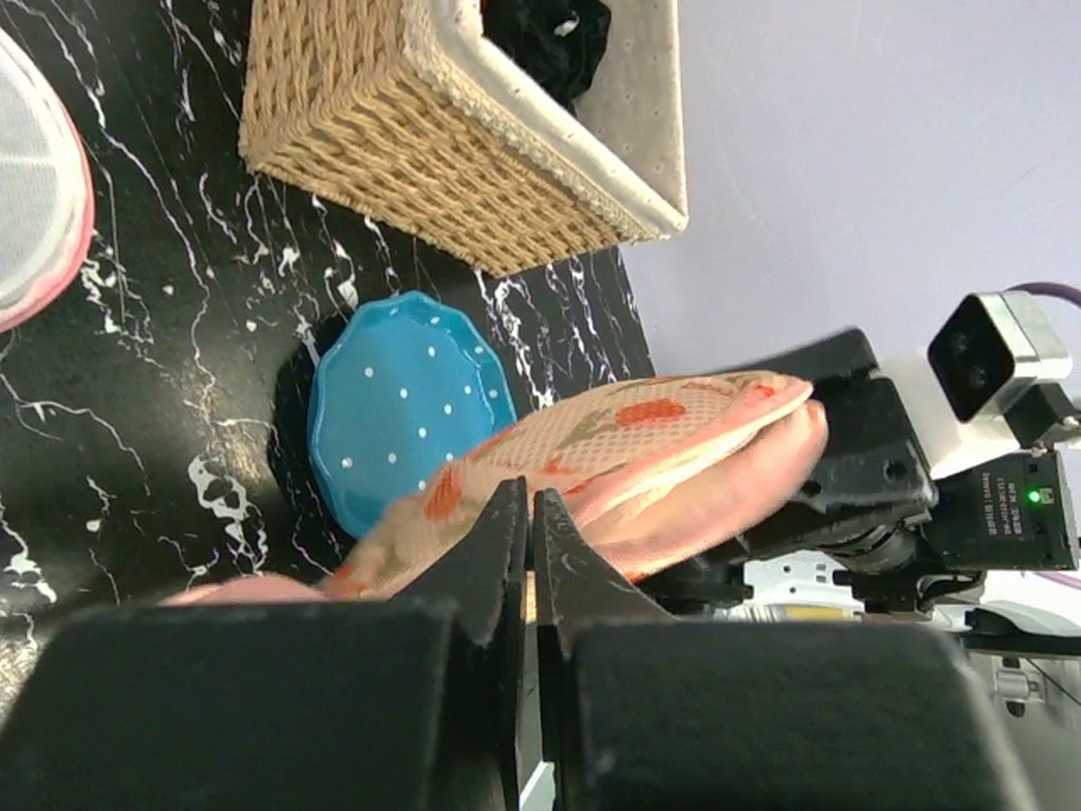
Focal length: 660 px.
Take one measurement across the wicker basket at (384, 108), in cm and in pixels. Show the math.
Real size ~ 30.7 cm
Opposite edges: (240, 137), (681, 137)
Size in pixels = 681 - 240 = 441 px
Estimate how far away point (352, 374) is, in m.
0.43
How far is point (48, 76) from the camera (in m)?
0.31
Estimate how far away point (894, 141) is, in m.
0.66
